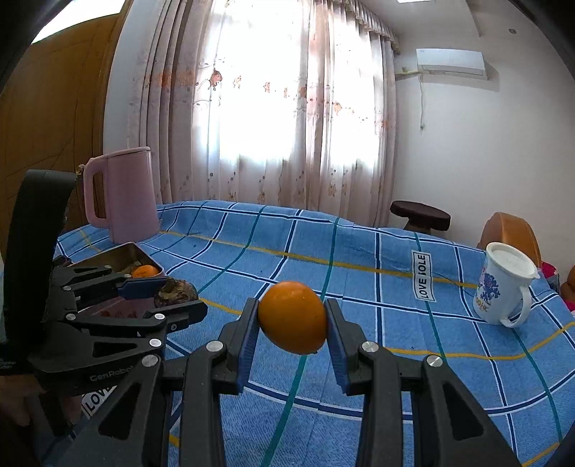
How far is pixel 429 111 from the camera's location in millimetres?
1689

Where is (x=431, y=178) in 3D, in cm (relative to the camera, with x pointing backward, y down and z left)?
(-193.1, -73.4, -151.1)

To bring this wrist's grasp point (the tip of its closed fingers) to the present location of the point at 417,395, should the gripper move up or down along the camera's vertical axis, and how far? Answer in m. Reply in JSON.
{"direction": "down", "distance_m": 0.019}

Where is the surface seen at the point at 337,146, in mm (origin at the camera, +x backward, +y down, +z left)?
(-1587, -793, -376)

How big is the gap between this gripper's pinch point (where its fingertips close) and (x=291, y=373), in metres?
0.088

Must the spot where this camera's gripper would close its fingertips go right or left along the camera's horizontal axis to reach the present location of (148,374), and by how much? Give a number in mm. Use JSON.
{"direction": "left", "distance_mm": 49}

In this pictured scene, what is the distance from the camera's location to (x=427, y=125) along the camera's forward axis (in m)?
1.768

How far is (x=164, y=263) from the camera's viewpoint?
0.336 meters

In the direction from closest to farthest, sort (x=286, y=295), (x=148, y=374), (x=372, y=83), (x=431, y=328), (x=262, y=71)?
(x=148, y=374) → (x=286, y=295) → (x=431, y=328) → (x=262, y=71) → (x=372, y=83)

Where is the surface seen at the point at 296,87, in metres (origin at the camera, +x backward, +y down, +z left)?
(-1.153, -1.033, -0.044)

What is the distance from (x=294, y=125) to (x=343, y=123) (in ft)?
1.742

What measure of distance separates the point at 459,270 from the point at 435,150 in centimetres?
223.5

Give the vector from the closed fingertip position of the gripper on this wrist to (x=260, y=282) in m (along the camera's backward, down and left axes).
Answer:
(-0.178, 0.013, 0.043)

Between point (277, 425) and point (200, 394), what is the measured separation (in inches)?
4.48

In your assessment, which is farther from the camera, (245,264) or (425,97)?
(425,97)

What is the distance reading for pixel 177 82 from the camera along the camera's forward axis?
766mm

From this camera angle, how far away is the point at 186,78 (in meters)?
0.778

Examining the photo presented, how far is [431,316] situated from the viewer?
238mm

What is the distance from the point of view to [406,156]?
2.068 metres

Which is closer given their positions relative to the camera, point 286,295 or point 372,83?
point 286,295

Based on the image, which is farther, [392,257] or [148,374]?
[392,257]

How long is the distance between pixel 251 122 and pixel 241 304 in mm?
1180

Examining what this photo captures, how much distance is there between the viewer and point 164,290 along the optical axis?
158mm

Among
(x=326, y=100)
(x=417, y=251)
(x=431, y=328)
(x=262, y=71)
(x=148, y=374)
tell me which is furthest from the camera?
(x=326, y=100)

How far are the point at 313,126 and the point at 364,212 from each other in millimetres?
1051

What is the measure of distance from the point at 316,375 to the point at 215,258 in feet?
0.874

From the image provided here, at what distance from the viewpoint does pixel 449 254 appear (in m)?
0.308
